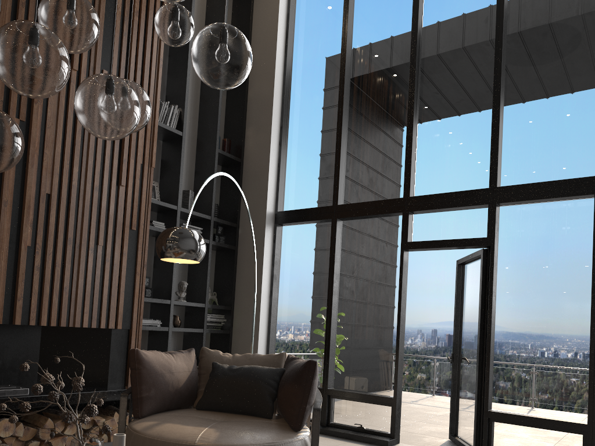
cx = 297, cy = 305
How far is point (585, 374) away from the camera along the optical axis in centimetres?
426

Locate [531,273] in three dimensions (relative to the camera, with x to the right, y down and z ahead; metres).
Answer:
(2.10, -0.29, 4.56)

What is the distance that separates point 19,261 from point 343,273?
10.5ft

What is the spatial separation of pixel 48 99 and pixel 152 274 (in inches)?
80.9

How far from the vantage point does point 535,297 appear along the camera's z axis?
4.53 metres

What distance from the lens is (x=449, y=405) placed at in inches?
330

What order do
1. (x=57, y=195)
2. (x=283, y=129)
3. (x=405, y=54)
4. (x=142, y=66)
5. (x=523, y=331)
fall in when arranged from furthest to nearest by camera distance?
1. (x=283, y=129)
2. (x=405, y=54)
3. (x=142, y=66)
4. (x=523, y=331)
5. (x=57, y=195)

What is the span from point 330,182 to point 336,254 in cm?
88

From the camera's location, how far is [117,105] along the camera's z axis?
185cm

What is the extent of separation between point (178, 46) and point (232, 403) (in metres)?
2.56

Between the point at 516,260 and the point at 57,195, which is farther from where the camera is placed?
the point at 516,260

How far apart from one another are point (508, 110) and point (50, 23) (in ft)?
13.5

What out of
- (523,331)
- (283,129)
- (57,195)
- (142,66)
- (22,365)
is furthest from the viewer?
(283,129)

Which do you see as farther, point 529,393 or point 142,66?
point 142,66

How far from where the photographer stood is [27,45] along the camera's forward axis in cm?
160

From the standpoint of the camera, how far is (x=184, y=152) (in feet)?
18.3

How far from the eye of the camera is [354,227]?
5.66 metres

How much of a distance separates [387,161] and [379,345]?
199 cm

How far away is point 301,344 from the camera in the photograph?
5.97 meters

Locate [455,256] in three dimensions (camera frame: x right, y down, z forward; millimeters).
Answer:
(7030, -2193, 22580)

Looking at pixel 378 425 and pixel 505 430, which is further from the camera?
pixel 378 425

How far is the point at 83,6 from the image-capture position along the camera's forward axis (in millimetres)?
2060

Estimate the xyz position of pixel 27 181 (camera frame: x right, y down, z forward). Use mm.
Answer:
(-2137, -985, 4027)
